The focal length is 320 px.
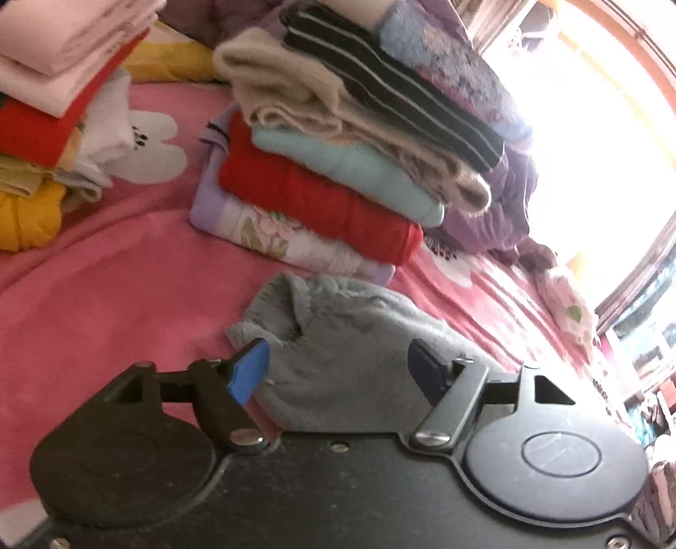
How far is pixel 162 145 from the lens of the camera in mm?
280

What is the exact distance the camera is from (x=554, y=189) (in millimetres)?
2730

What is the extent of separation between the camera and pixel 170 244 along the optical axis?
202mm

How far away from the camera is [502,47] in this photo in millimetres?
1483

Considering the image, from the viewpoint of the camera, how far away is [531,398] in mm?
69

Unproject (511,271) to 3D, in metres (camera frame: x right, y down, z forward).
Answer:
(0.432, 0.000, 0.702)

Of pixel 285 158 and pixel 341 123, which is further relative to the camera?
pixel 285 158

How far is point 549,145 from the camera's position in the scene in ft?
8.449

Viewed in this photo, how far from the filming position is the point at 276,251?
25.7 cm

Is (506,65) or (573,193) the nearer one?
(506,65)

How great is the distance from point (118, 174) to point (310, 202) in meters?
0.174

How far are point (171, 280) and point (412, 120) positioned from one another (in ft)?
0.625

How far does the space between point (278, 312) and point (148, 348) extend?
8.5 centimetres

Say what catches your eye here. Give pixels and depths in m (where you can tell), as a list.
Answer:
- crumpled grey garment [338,338]
- window [592,126]
- pink bedspread [105,295]: 0.146 m

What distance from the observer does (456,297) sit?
1.346 ft

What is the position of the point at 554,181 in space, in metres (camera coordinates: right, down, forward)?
(2.320, -0.970, 2.698)

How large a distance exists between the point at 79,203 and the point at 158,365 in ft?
0.451

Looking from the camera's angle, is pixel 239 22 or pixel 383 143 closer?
pixel 383 143
